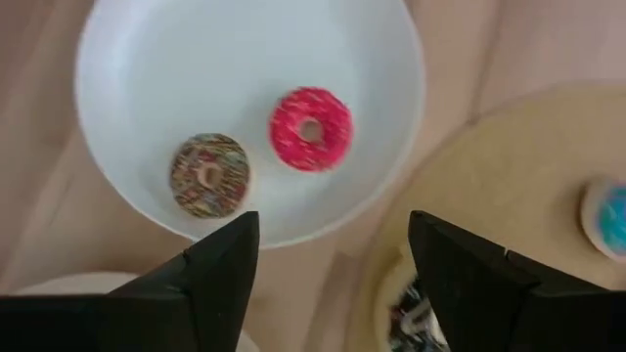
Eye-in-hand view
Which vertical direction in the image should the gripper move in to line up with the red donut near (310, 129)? up
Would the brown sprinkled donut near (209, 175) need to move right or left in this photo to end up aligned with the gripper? right
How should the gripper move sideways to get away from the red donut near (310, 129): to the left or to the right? right
